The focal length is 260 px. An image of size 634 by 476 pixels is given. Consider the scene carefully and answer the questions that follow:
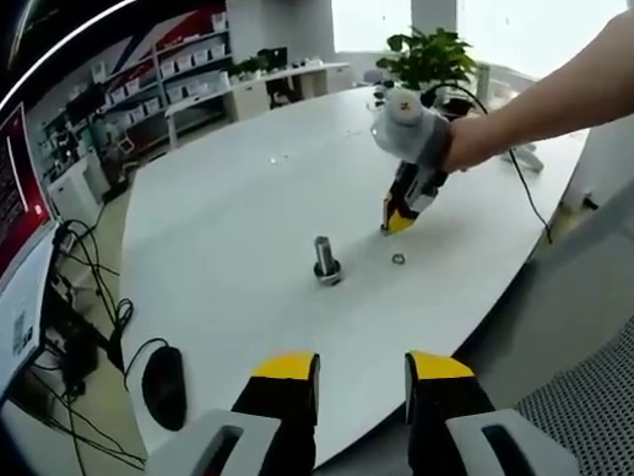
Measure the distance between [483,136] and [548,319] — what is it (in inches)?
9.22

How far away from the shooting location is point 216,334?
314 millimetres

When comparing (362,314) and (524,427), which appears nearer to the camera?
(524,427)

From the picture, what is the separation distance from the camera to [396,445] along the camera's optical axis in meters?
0.191

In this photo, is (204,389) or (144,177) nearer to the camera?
(204,389)

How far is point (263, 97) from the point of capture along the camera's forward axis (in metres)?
2.811

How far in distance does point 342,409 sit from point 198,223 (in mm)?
448

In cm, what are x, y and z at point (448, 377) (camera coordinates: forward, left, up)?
(7.4, -4.5, -5.0)

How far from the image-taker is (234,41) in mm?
4082

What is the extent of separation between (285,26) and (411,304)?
620.7 centimetres

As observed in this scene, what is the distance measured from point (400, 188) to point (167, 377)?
1.336ft

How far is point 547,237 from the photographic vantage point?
0.352m

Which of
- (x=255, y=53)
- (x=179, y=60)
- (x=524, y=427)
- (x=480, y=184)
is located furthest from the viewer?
(x=255, y=53)

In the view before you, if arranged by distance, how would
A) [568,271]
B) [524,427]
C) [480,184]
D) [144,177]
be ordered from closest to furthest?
[524,427] < [568,271] < [480,184] < [144,177]

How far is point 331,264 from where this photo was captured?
328 millimetres

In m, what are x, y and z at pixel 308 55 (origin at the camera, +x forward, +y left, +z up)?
(4.394, 0.329, 3.714)

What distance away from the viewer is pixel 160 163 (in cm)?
90.5

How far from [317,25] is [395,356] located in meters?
5.449

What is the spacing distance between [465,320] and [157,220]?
26.34 inches

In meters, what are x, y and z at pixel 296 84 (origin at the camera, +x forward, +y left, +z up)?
(3.702, 0.425, 2.487)

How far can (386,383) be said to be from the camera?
0.235m

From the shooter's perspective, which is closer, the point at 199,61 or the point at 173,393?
the point at 173,393

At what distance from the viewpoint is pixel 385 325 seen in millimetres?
286
